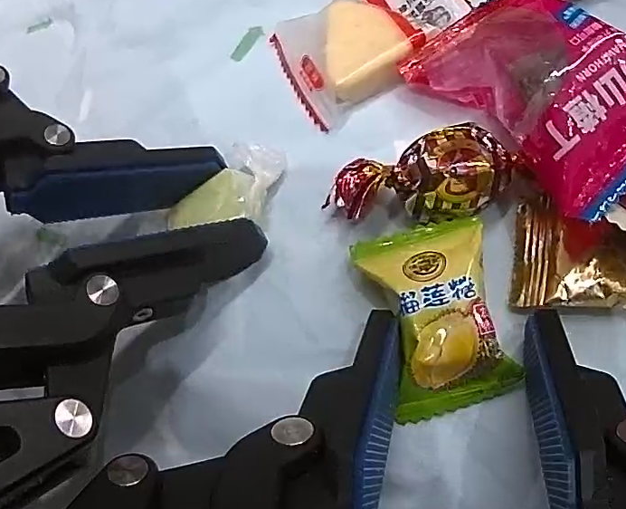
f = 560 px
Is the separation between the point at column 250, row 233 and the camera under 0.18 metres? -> yes
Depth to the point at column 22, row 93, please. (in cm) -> It's 19.7 centimetres away.
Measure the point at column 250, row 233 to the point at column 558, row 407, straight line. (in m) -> Best guess: 0.082 metres.
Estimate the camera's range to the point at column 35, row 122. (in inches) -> It's roughly 4.9 inches from the lens.
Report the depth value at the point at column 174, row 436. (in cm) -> 13.5 centimetres from the camera.
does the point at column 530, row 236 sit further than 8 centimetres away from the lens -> yes
